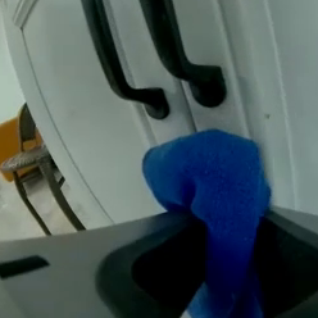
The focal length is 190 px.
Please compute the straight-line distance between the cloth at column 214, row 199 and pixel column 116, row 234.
The segment joining the cloth at column 214, row 199 and pixel column 116, row 234 has a length of 4.3 centimeters.
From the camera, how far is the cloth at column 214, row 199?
Looking through the camera, the cloth at column 214, row 199 is about 8.6 centimeters away.
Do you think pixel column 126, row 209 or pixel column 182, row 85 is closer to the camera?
The nearer to the camera, of pixel column 126, row 209 and pixel column 182, row 85, is pixel column 182, row 85.
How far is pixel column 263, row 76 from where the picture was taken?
Pixel column 263, row 76 appears at a camera distance of 6.8 centimeters.
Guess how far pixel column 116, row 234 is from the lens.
The photo places pixel column 116, row 234 at a depth of 8.1 centimeters.
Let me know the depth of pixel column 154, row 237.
Relative to the camera, pixel column 154, row 237 sits at a depth of 7.7 centimeters.
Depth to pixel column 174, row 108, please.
In camera coordinates, pixel column 174, row 108 has a depth of 11.1 centimeters.
